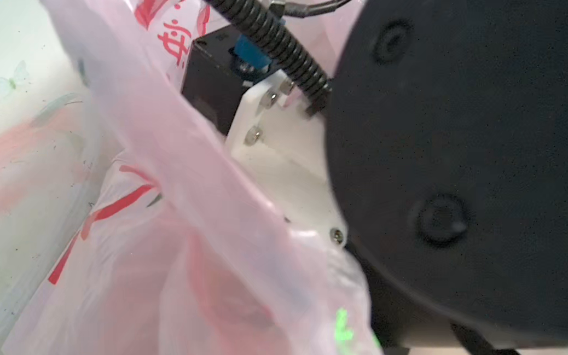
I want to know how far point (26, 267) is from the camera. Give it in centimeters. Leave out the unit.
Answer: 25.2
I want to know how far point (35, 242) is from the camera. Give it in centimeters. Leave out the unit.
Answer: 26.1
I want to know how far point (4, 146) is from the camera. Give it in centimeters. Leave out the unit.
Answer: 29.5
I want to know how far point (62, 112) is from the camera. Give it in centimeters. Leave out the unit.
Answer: 31.2
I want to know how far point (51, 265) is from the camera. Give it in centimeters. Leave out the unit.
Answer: 25.4
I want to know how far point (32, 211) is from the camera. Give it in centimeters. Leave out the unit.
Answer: 27.2
